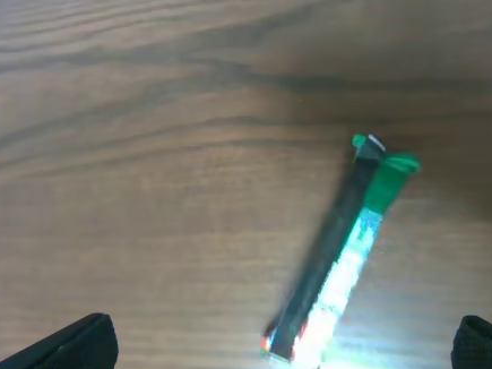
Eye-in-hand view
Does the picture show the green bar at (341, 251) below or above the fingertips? Above
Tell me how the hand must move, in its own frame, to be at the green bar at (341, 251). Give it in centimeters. right: 3.5, down: 4.7, forward: 10.9
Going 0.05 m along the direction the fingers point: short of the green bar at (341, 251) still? Yes
